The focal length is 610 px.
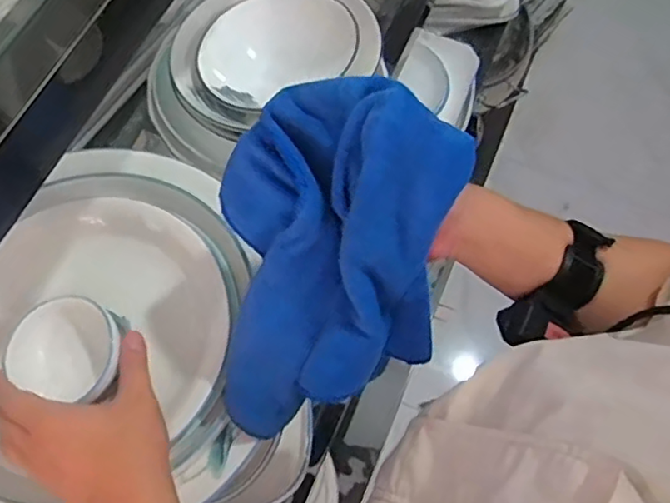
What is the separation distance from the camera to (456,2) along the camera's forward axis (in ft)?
3.853

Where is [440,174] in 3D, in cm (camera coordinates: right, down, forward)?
(6.3, -4.6, 36.3)

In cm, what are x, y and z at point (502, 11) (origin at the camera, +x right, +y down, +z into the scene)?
(32.7, -46.9, 118.6)

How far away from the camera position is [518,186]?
183.2 centimetres

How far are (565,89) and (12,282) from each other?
6.602 feet

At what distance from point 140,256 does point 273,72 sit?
257 mm

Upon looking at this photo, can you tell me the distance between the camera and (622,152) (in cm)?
210.8

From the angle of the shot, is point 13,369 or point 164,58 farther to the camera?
point 164,58

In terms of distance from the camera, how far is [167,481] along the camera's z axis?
1.380 ft

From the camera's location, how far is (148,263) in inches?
22.31

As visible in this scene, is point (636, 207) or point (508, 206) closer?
point (508, 206)

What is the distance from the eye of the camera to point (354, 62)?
0.655m

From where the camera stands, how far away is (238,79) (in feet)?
2.213

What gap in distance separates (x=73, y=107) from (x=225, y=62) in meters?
0.613

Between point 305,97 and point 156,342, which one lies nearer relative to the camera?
point 305,97

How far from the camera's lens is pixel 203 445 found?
1.700 feet

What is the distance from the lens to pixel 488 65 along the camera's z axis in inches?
57.07

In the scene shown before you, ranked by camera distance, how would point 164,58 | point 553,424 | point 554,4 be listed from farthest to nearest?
point 554,4, point 164,58, point 553,424

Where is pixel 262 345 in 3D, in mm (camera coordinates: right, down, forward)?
(-54, 70, 455)

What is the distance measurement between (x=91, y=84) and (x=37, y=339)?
874 millimetres

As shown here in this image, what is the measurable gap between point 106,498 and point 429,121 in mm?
322

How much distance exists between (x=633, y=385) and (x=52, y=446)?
0.363 m

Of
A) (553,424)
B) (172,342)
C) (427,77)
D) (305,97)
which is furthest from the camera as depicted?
(427,77)
